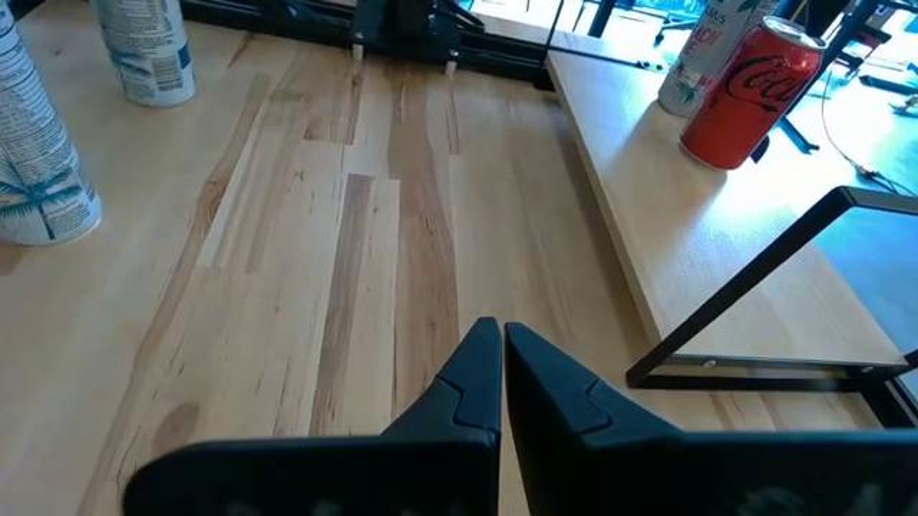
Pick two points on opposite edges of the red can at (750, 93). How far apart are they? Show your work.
True size ~ 6.3 cm
Endpoints: (721, 74), (782, 114)
Size in the image = sqrt((782 - 721)**2 + (114 - 74)**2) = 73 px
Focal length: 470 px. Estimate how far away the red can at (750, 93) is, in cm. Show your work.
Depth = focal length * true size / size in the image = 470 * 6.3 / 73 = 40.6 cm
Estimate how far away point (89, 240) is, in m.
0.297
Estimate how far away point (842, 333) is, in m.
0.334
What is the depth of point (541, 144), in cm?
49.4
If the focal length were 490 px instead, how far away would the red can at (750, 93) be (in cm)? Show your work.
Depth = focal length * true size / size in the image = 490 * 6.3 / 73 = 42.3 cm
